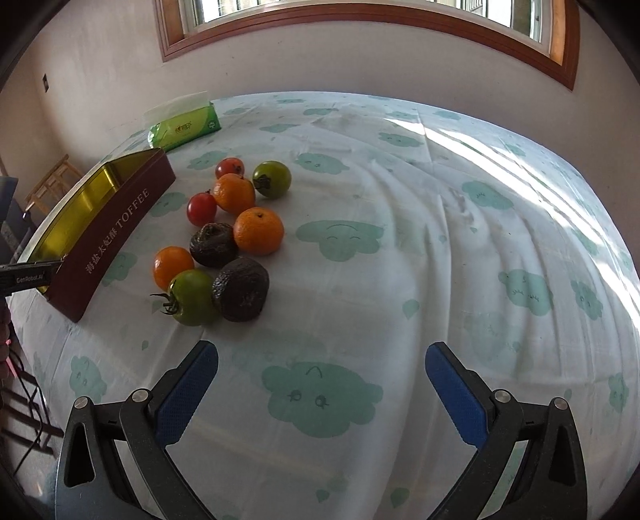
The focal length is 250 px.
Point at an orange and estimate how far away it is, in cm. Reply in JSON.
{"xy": [259, 230], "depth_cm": 16.6}
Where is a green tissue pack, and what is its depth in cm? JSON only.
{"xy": [187, 118], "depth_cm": 32.2}
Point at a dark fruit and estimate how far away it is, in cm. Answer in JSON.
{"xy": [241, 287], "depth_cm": 13.2}
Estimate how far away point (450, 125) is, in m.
0.36
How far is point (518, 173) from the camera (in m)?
0.27
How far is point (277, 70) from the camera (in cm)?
61.9
